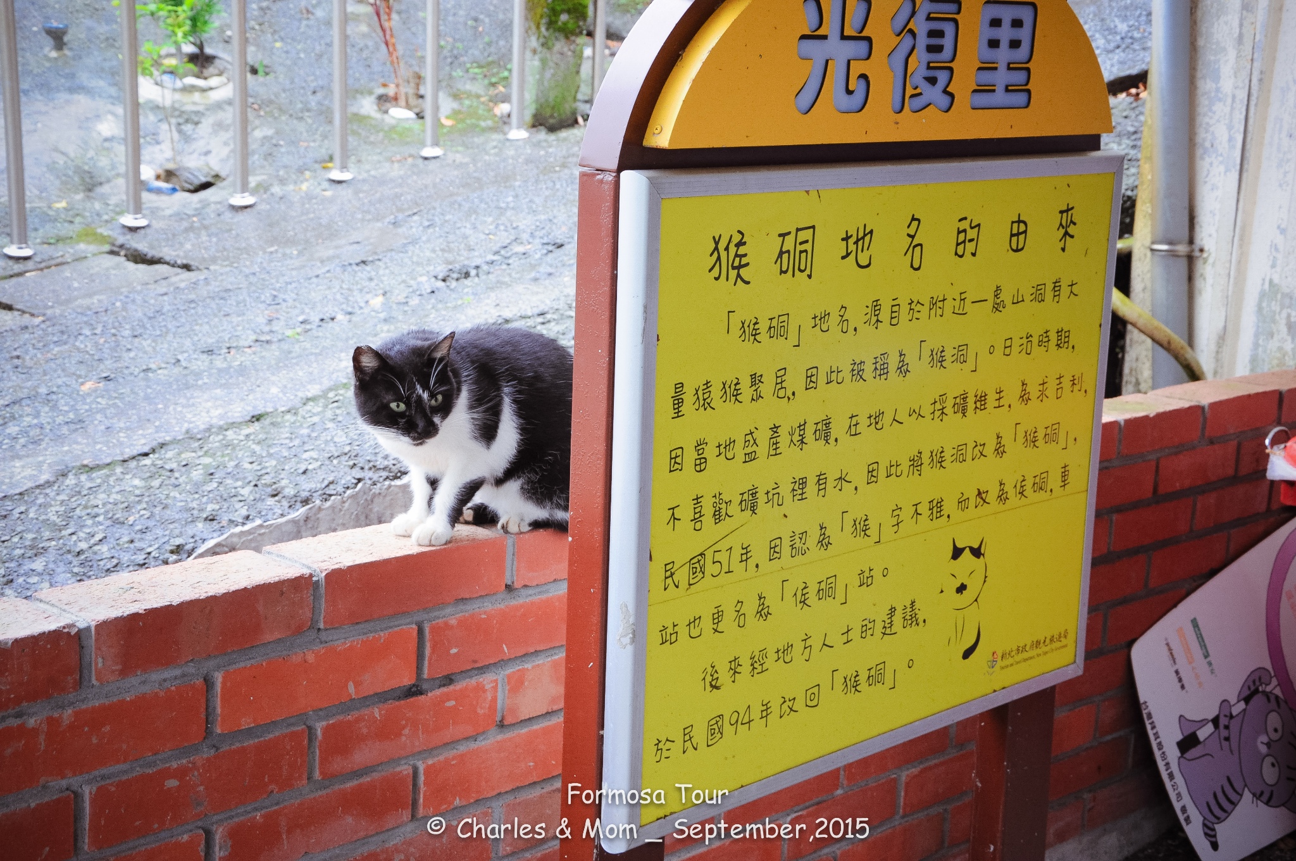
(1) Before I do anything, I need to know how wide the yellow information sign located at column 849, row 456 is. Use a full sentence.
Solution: The true width of the yellow information sign located at column 849, row 456 is 0.54 meters.
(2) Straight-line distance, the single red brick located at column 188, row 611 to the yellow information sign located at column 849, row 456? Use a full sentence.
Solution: A straight line from the single red brick located at column 188, row 611 to the yellow information sign located at column 849, row 456 would be 0.52 meters long.
